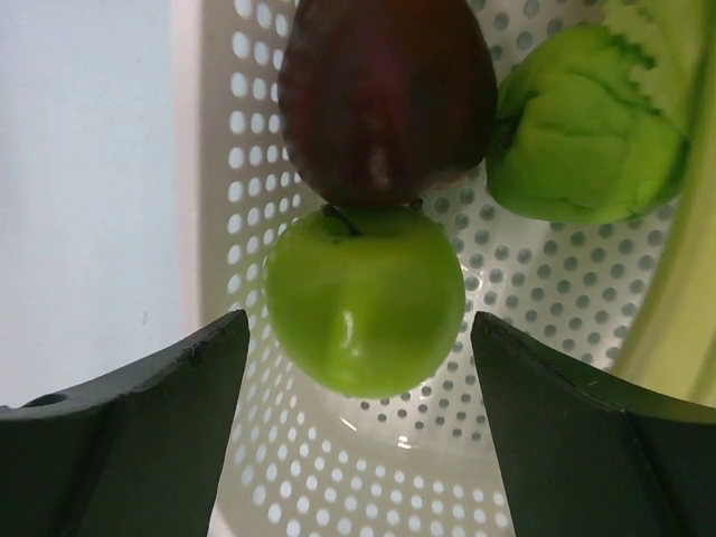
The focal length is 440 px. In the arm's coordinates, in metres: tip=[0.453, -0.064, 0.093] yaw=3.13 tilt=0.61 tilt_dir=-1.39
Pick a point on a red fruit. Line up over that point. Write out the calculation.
Red fruit: pixel (388, 84)
Spot straight below the gripper: (364, 317)
Gap right in the picture ~ 0.008 m
Gap up in the picture ~ 0.072 m
Picture right, in the arm's axes = (cos(yaw), sin(yaw)) = (cos(3.13), sin(3.13)) = (-1.000, 0.012)
Picture up, in the arm's axes = (-sin(yaw), cos(yaw)) = (-0.012, -1.000)
Move = gap right * picture right + gap up * picture up = 0.008 * (-1.000, 0.012) + 0.072 * (-0.012, -1.000) = (-0.009, -0.072) m
Target = tip + move = (0.453, -0.064) + (-0.009, -0.072) = (0.444, -0.136) m
Length of the move = sqrt((-0.009)**2 + (-0.072)**2) = 0.073 m
Already lined up (within 0.02 m)? 0.073 >= 0.02, so no
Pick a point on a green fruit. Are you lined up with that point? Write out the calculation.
Green fruit: pixel (364, 288)
Spot straight below the gripper: (364, 317)
Gap right in the picture ~ 0.001 m
Gap up in the picture ~ 0.013 m
Picture right, in the arm's axes = (cos(yaw), sin(yaw)) = (cos(3.13), sin(3.13)) = (-1.000, 0.012)
Picture up, in the arm's axes = (-sin(yaw), cos(yaw)) = (-0.012, -1.000)
Move = gap right * picture right + gap up * picture up = 0.001 * (-1.000, 0.012) + 0.013 * (-0.012, -1.000) = (-0.001, -0.013) m
Target = tip + move = (0.453, -0.064) + (-0.001, -0.013) = (0.452, -0.077) m
Length of the move = sqrt((-0.001)**2 + (-0.013)**2) = 0.013 m
Lined up (within 0.02 m)? 0.013 < 0.02, so yes
